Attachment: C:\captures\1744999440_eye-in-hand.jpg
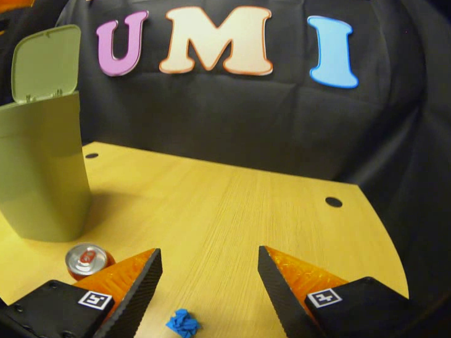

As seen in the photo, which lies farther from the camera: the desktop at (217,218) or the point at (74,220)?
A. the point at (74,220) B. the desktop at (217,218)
B
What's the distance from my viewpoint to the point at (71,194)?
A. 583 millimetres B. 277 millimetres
B
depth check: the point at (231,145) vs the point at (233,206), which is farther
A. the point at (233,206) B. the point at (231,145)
B
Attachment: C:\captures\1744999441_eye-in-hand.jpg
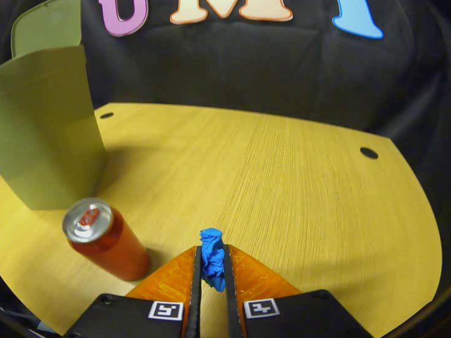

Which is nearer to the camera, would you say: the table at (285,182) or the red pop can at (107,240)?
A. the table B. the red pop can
B
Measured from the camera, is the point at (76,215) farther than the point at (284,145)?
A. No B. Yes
A
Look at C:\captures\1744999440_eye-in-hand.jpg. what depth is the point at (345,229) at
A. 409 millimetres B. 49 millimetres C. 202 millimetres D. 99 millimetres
A
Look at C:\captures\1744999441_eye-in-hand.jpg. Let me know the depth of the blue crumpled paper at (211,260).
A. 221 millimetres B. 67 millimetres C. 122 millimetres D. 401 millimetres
C
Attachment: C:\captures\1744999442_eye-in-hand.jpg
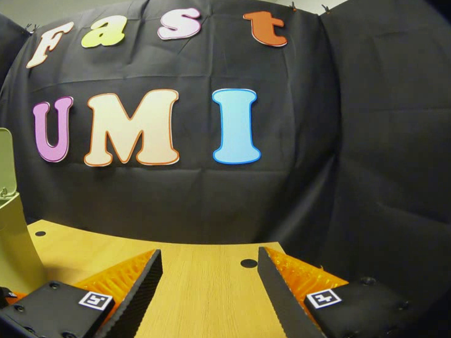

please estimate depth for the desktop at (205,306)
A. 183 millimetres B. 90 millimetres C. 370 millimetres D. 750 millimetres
C
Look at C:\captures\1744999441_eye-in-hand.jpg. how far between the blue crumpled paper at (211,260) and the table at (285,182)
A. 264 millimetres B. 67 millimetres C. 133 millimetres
A
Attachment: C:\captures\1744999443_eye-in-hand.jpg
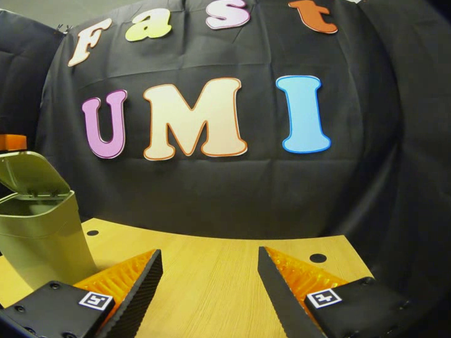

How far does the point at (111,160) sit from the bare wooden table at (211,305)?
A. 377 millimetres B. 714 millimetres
B
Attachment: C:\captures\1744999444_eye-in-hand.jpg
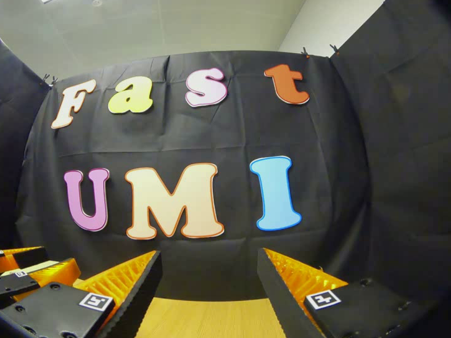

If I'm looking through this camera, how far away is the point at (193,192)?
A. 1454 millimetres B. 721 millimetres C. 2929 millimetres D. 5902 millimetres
B
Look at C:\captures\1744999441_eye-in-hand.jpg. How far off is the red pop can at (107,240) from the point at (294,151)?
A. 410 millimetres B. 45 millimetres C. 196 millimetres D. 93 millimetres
A
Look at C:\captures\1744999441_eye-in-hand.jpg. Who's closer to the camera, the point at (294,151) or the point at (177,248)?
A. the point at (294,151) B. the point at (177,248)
B
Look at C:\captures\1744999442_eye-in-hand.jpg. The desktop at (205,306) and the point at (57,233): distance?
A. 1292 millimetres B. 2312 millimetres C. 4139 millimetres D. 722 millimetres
D
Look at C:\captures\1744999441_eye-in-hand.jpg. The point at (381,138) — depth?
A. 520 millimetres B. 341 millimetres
A
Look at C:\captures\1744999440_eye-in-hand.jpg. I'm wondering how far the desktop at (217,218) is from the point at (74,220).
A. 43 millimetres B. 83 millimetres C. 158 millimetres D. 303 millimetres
D
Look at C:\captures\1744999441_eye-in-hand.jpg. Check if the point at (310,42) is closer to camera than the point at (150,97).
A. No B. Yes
B
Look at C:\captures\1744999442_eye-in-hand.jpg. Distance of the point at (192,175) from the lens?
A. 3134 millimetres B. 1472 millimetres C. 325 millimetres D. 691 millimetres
D
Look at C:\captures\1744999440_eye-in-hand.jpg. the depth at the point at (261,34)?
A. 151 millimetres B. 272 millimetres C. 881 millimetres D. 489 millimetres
D
